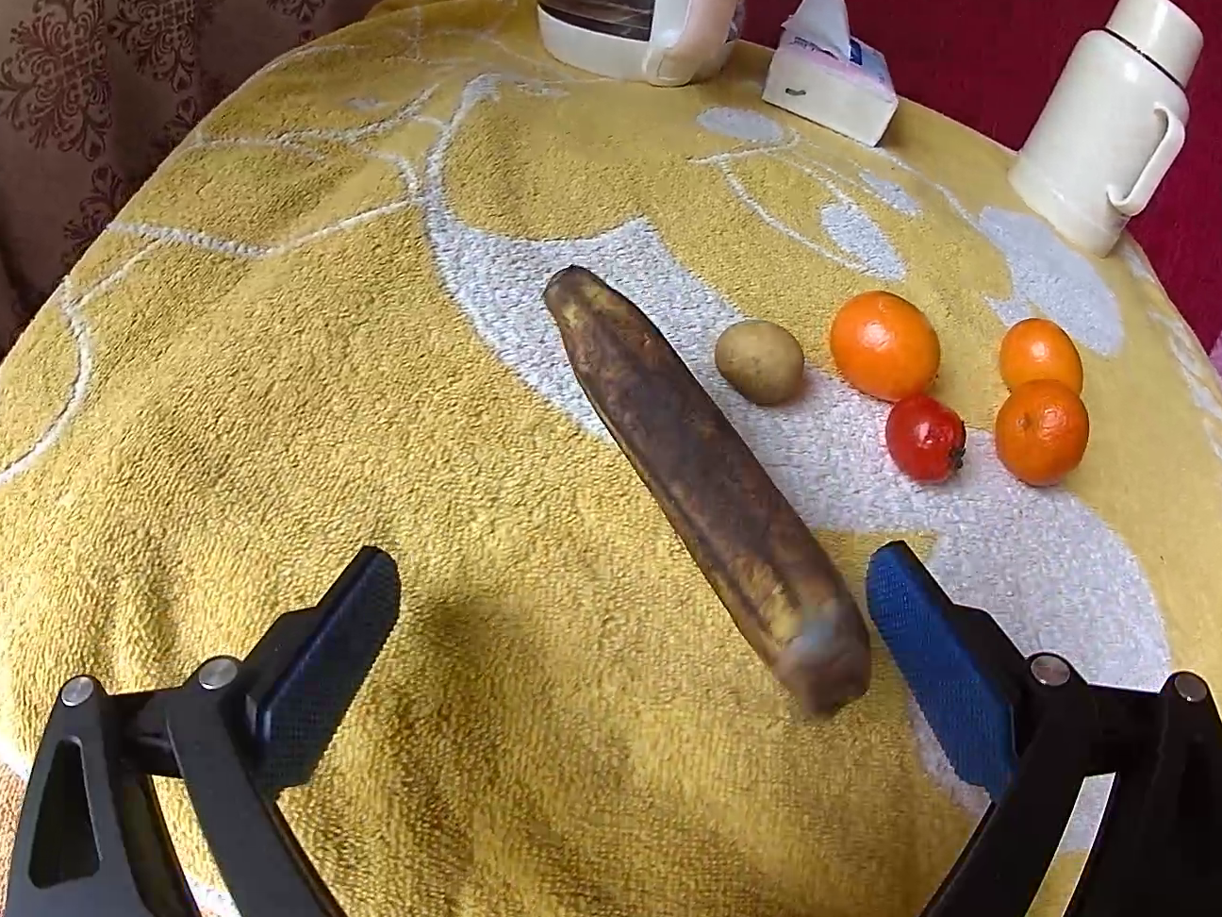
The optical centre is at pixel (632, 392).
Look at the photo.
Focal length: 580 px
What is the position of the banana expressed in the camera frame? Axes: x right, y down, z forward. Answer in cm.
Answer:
(1.4, 2.1, 12.5)
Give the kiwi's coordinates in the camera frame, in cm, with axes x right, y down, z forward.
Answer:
(4.0, -0.6, 17.5)
